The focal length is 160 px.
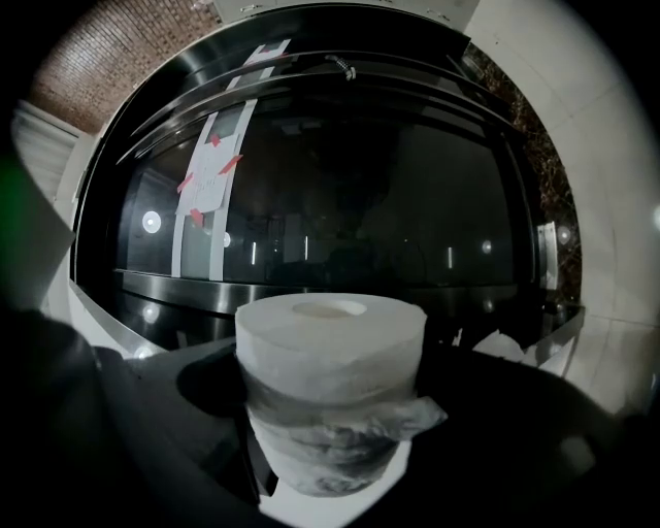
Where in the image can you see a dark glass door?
[340, 195]

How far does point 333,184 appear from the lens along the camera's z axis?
15.17 inches

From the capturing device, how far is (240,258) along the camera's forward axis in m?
0.397

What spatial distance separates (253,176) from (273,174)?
6.8 centimetres

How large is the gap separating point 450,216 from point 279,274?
49.1cm

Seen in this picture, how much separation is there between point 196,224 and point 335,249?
18.17 inches

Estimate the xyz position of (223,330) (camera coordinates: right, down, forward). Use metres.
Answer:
(-0.298, 0.186, 0.358)

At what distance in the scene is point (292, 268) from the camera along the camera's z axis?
1.266 feet

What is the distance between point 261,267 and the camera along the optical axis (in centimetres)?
39.2

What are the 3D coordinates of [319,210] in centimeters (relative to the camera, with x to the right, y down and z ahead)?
(-3.1, -13.4, 38.6)

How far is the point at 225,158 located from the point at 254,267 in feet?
1.308

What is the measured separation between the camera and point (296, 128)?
0.397 metres

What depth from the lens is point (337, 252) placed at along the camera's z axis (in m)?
0.380

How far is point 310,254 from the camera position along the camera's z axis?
384mm

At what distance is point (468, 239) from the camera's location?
0.356 m
